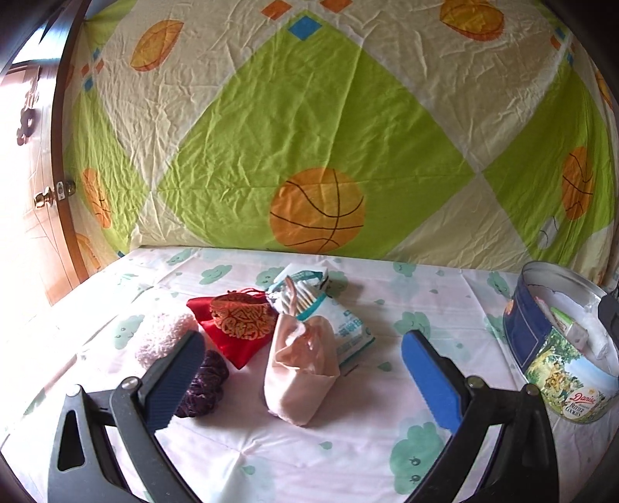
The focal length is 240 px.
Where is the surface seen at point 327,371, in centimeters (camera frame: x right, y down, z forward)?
(2.0, 8.8, 18.1)

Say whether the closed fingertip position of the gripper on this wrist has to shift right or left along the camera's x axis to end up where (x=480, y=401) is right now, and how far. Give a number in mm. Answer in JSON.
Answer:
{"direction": "right", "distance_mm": 59}

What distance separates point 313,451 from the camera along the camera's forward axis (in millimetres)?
128

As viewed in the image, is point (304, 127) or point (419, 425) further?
point (304, 127)

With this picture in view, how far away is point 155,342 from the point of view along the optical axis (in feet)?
0.59

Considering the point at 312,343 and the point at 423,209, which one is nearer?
the point at 312,343

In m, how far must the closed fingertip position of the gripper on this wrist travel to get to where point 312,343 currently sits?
0.07

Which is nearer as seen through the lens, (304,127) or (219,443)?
(219,443)

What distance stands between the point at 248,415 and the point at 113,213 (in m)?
0.55

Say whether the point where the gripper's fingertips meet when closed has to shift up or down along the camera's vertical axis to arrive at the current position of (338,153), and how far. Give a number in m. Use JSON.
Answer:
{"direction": "up", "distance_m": 0.185}

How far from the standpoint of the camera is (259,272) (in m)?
0.37

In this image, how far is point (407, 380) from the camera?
17.9cm

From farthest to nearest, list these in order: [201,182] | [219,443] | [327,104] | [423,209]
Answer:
[201,182], [423,209], [327,104], [219,443]

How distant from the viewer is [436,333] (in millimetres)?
227

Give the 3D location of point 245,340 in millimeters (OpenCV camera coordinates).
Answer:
(-51, 68, 200)

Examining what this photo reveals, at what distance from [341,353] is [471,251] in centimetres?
31.7

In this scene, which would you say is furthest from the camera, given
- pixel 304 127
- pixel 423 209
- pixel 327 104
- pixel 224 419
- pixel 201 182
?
pixel 201 182

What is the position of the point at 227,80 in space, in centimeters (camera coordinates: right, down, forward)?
(-11.3, -27.7, 26.3)

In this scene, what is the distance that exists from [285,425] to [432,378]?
0.12 metres

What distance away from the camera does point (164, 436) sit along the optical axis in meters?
0.12

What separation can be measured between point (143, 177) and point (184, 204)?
12.0cm

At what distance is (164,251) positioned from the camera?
0.46m

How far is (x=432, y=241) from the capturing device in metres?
0.35

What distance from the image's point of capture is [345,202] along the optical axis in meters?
0.33

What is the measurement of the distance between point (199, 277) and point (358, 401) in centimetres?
30.2

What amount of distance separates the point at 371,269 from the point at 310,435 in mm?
270

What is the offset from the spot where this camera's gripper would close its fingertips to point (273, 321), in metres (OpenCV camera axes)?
(-0.029, 0.022, 0.100)
